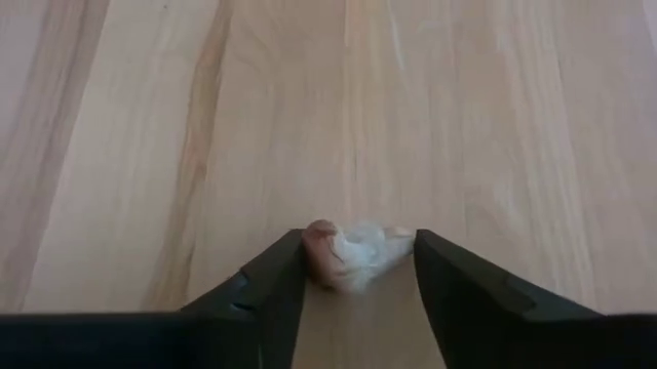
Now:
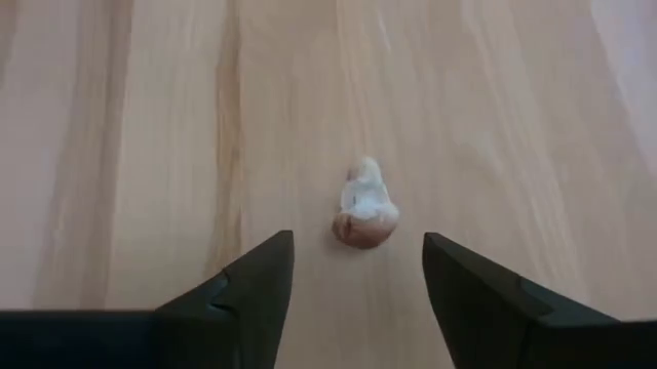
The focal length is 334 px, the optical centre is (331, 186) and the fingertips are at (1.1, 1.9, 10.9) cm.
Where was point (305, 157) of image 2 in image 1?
[281, 174]
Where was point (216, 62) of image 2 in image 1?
[196, 58]
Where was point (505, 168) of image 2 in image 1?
[523, 221]
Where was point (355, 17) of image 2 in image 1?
[367, 27]
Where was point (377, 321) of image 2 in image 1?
out of view
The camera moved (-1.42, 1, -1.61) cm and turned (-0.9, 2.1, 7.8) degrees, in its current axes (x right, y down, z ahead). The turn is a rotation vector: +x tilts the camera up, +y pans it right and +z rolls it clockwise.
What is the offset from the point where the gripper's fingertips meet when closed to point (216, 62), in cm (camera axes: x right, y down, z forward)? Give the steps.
Same point in image 1: (196, 58)
Lens distortion: small
Corrected for the turn = (196, 58) rotated by (0.9, -2.1, -7.8) degrees = (164, 71)
Shift in x = 164 - 216 = -52 px
Pixels from centre = 164 - 331 = -167 px
Depth = (focal length · move right - pixels from centre · move ahead) / shift = (334 · (-1.42) - (-167) · (-1.61)) / (-52) = (-474.28 - 268.87) / (-52) = -743.15 / (-52) = 14.3 cm
Right of the camera = (x - centre x) · depth / focal length = (216 - 331) · 14.3 / 334 = -4.9 cm
Down from the camera = (y - centre y) · depth / focal length = (62 - 186) · 14.3 / 334 = -5.3 cm
Offset = (right, down, depth) - fingertips = (-4.9, -5.3, 14.3) - (1.1, 1.9, 10.9) = (-6.0, -7.2, 3.4) cm
Between the fingers? no
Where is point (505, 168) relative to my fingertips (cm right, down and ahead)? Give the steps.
Same point in image 1: (523, 221)
Lens distortion: small
Corrected for the turn = (523, 221) rotated by (0.9, -2.1, -7.8) degrees = (509, 190)
Shift in y = 190 - 168 = 22 px
Pixels from centre = 190 - 186 = 4 px
Depth = (focal length · move down - pixels from centre · move ahead) / shift = (334 · 1 - 4 · (-1.61)) / 22 = (334 - (-6.44)) / 22 = 340.44 / 22 = 15.5 cm
Right of the camera = (x - centre x) · depth / focal length = (505 - 331) · 15.5 / 334 = 8.1 cm
Down from the camera = (y - centre y) · depth / focal length = (168 - 186) · 15.5 / 334 = -0.8 cm
Offset = (right, down, depth) - fingertips = (8.1, -0.8, 15.5) - (1.1, 1.9, 10.9) = (7.0, -2.7, 4.6) cm
Between the fingers? no
